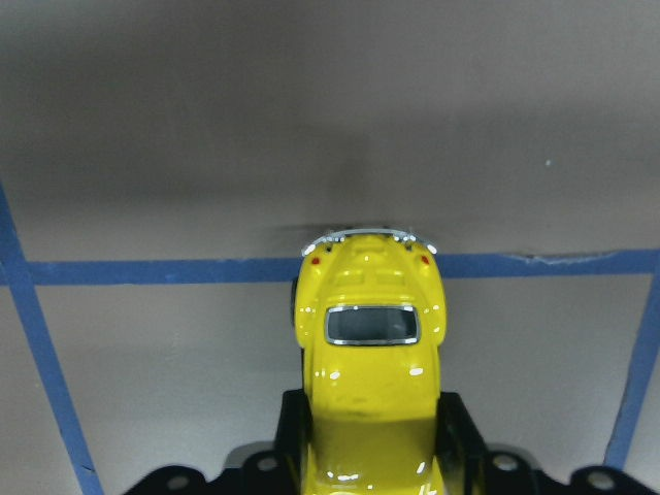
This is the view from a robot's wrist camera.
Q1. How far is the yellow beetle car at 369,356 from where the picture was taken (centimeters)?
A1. Approximately 13.4 cm.

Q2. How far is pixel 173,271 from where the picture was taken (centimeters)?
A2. Approximately 17.7 cm.

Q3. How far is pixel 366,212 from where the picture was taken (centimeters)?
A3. Approximately 16.5 cm.

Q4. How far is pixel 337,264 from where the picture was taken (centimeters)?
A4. Approximately 14.5 cm.

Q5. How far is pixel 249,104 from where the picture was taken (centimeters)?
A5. Approximately 15.1 cm.

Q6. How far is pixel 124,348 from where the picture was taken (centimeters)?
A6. Approximately 19.2 cm.

